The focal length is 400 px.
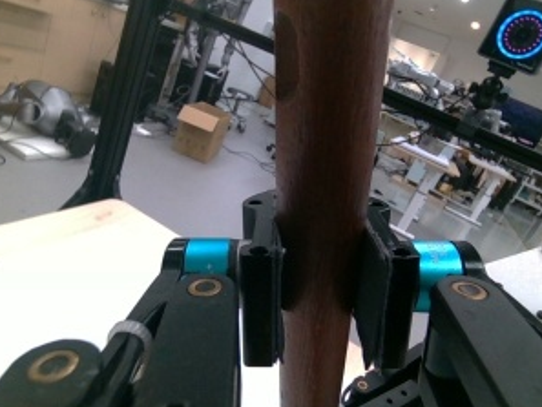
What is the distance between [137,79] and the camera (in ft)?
4.266

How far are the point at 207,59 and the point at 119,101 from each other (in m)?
2.542

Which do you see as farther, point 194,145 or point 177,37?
point 177,37

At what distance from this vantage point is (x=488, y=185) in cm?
498.5

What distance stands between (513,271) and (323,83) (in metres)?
0.179

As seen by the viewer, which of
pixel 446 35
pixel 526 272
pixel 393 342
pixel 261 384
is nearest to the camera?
pixel 393 342

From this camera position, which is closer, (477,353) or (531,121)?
(477,353)

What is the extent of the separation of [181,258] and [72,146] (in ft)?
8.067

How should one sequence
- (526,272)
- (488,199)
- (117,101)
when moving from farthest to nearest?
(488,199), (117,101), (526,272)

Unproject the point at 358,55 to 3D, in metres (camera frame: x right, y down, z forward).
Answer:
(0.016, -0.027, 0.072)

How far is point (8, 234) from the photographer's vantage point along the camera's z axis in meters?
0.532

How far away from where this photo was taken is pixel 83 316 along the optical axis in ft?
1.471

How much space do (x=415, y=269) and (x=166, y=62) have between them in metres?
3.897

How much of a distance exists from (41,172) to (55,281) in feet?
5.810

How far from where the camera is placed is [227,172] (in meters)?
3.103

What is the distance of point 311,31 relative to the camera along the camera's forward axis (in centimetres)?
7.1

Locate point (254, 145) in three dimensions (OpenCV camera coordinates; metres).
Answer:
(-0.175, -0.618, 4.214)

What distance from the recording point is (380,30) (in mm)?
72

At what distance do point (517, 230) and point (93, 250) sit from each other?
18.744ft

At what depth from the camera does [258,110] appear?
5.139 m

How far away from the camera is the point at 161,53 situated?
11.524ft

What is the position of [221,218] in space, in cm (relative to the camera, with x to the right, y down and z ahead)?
(-29.1, 8.7, 234.6)
